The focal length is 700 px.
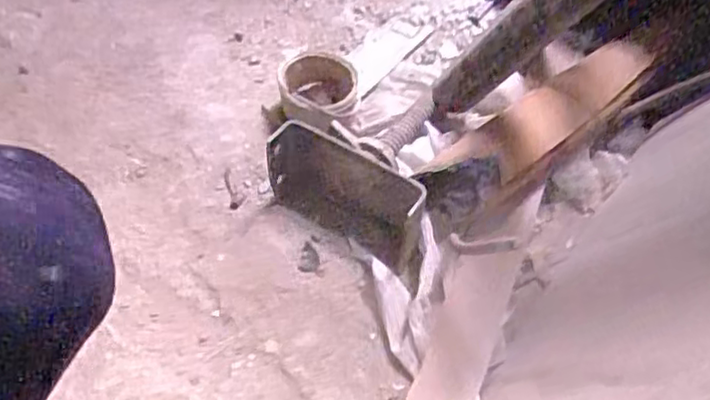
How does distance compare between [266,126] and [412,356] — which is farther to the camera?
[266,126]

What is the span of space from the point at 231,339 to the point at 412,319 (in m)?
0.169

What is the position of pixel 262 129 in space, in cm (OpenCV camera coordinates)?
(-10.6, -8.1, 79.7)

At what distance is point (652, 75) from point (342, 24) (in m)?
0.398

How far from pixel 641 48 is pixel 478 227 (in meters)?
0.294

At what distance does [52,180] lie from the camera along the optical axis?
1.000ft

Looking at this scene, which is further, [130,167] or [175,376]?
[130,167]

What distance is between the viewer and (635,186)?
709 mm

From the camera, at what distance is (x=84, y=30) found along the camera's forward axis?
964mm

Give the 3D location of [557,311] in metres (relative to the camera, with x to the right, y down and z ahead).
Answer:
(0.181, 0.100, 0.622)

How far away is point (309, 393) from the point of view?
61.2 centimetres

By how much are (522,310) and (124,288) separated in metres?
0.380

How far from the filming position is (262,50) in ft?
2.944

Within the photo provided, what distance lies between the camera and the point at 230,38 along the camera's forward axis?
3.036 ft

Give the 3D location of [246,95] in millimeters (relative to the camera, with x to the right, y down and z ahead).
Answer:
(-132, -127, 845)

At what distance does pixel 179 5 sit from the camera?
3.195ft

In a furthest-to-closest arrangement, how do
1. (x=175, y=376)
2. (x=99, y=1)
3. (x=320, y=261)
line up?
(x=99, y=1) > (x=320, y=261) > (x=175, y=376)

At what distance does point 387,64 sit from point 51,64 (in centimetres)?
43.1

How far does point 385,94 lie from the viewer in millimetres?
840

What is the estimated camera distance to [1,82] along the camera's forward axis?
88.0 centimetres

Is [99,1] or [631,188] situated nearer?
[631,188]

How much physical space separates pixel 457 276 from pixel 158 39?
53.9cm

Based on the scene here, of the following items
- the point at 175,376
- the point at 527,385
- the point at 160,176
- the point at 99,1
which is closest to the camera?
the point at 527,385
